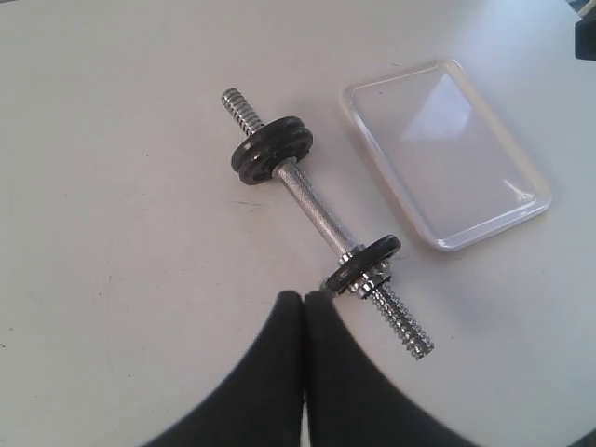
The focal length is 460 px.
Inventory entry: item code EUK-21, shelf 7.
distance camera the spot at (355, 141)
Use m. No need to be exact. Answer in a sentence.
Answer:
It's 0.59 meters away.
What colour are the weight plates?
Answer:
The weight plates are black.
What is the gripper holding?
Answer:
Nothing that can be seen.
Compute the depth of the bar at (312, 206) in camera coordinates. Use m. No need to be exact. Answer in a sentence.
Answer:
The camera is 0.48 meters from the bar at (312, 206).
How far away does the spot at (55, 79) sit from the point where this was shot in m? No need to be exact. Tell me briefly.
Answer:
0.57 meters, roughly.
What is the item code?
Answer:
EUK-21
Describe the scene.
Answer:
A dumbbell with a metal bar and black plates lies diagonally on a pale surface. A shallow, clear plastic tray or lid sits to its right. A dark, out-of-focus shape rises from the bottom edge, and part of another dark object shows at the top right.
